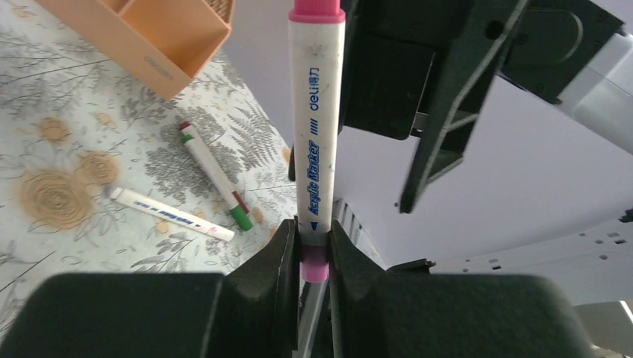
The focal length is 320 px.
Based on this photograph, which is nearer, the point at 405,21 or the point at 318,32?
the point at 318,32

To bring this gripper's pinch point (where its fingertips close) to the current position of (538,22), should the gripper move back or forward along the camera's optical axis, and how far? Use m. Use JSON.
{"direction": "forward", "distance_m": 0.045}

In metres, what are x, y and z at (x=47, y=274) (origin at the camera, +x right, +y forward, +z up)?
(-0.164, 0.192, -0.056)

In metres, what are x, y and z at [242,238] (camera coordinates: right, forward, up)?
(-0.084, 0.358, -0.062)

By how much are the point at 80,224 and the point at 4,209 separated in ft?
0.131

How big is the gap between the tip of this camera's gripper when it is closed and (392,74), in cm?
8.8

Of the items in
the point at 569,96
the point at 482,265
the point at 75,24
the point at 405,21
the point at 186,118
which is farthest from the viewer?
the point at 186,118

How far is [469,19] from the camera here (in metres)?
0.130

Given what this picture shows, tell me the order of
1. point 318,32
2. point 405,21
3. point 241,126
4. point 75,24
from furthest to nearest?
point 241,126, point 75,24, point 405,21, point 318,32

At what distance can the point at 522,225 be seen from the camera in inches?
25.65

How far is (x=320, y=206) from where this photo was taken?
110 mm

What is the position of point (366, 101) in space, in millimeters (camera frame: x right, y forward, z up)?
(27, 178, 45)

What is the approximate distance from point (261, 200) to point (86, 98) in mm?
218

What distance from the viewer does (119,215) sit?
0.248m

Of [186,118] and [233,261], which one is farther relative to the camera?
[186,118]

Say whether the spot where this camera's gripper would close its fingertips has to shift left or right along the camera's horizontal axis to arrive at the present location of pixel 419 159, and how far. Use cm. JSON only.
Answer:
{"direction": "right", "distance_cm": 3.8}

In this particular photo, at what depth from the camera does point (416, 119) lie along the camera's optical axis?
0.588ft

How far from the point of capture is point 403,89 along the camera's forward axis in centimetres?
16.9

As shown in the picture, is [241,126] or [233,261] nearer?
[233,261]

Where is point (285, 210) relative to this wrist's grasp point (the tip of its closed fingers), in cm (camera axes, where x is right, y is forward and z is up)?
(-4.5, 31.5, -2.2)

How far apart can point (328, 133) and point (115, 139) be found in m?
0.257

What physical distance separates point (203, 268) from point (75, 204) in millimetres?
115

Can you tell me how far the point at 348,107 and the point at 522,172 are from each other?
0.566 m

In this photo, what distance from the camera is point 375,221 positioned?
2.311 feet

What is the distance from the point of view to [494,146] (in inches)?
23.43

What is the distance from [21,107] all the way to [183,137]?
0.444 ft

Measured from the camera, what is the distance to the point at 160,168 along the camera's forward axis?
0.303m
